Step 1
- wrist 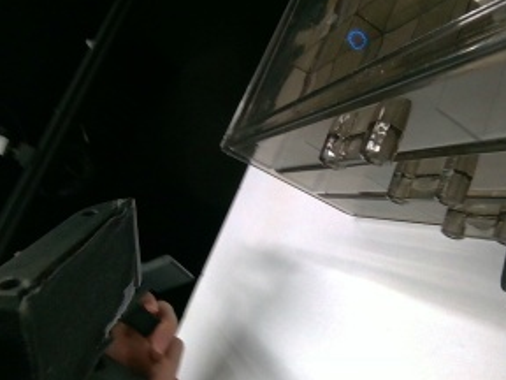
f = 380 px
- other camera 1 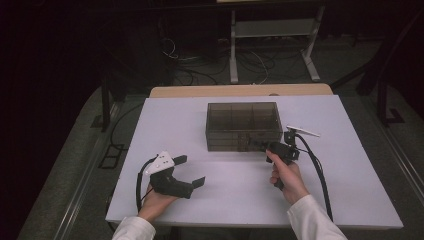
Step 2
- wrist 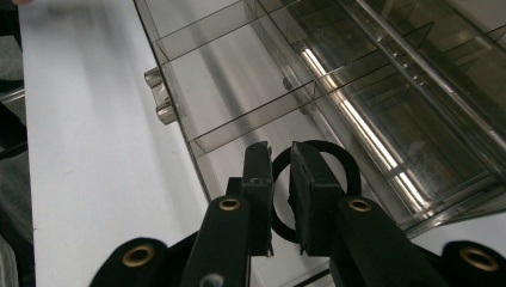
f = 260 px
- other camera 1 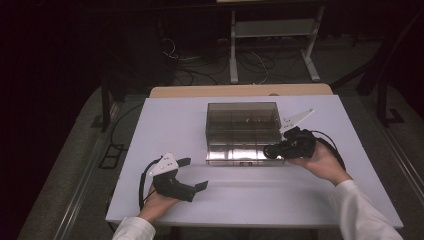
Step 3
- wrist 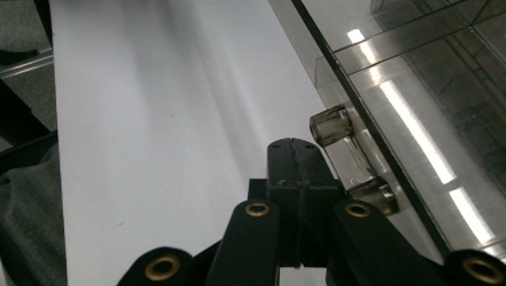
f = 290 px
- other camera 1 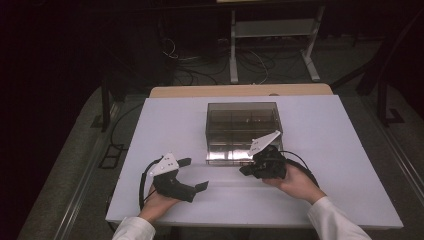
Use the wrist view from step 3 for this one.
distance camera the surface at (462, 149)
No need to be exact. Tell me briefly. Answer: Somewhere near 16 centimeters.
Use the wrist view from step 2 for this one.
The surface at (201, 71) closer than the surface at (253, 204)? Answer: no
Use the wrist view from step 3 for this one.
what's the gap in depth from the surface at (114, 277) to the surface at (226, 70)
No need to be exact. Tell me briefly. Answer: The gap is 5 centimeters.
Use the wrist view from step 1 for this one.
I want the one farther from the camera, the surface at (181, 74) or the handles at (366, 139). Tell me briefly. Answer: Farther: the surface at (181, 74)
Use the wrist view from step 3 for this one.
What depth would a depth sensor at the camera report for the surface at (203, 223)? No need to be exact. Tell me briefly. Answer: About 16 centimeters from the camera.
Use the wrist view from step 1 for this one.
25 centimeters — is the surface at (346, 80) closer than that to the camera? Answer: yes
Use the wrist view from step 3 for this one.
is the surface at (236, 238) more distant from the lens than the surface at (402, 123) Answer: no
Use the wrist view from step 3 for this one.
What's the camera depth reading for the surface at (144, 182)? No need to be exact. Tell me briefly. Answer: Its depth is about 18 centimeters.
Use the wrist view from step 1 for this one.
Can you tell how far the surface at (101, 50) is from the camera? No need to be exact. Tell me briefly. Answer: Roughly 107 centimeters.
